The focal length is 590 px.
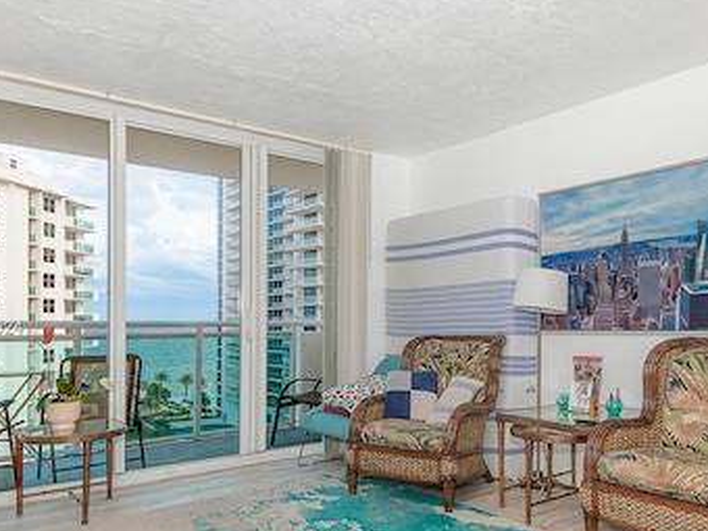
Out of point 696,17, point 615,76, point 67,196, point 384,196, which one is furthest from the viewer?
point 384,196

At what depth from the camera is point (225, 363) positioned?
16.2ft

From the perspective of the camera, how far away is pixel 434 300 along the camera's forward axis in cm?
480

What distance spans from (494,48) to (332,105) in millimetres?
1348

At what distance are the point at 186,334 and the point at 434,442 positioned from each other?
234 cm

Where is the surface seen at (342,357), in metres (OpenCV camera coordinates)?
(-0.08, 0.80, 5.04)

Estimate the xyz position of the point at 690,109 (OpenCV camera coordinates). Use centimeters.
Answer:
(200, -92, 340)

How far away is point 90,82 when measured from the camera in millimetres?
4160

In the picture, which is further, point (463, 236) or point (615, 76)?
point (463, 236)

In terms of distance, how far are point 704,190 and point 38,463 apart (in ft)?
15.5

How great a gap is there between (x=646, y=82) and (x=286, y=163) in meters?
2.87

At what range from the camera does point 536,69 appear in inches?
140

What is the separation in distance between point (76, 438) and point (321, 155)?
298cm

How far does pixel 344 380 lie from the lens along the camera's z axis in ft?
16.4

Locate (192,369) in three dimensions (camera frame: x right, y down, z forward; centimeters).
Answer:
(-132, 89, 507)

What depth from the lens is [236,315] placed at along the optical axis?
4.85 m

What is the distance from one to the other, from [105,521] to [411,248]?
3.02 meters

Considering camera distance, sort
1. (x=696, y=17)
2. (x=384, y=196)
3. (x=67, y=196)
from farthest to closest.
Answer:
(x=384, y=196) → (x=67, y=196) → (x=696, y=17)

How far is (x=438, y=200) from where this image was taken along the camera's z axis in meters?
5.30

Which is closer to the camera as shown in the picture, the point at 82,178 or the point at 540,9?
the point at 540,9

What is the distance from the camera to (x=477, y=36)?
320 centimetres

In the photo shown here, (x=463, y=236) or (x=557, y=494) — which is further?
(x=463, y=236)

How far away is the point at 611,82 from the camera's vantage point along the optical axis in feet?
12.1
